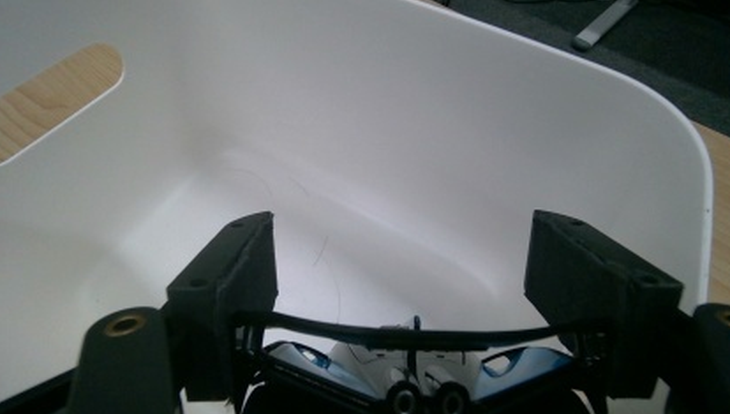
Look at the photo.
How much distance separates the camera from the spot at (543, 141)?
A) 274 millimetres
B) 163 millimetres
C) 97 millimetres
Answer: B
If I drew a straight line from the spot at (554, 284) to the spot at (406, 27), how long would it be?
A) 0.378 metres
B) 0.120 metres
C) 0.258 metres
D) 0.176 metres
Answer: B
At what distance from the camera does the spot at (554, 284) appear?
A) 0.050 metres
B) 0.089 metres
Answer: B
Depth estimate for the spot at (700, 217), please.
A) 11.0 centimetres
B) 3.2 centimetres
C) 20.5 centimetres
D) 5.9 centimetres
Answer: A
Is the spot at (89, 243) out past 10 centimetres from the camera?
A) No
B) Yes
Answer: B
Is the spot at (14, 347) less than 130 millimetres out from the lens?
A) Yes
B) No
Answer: B
